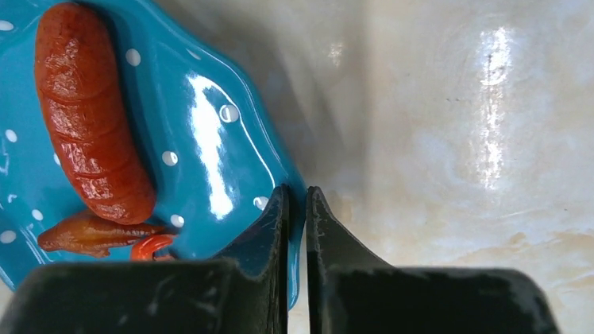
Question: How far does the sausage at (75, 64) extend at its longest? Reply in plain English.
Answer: It's about 92 mm long.

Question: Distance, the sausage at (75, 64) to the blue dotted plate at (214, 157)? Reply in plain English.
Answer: I get 63 mm.

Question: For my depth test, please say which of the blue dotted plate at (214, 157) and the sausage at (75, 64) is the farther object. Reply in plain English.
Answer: The blue dotted plate lies farther out.

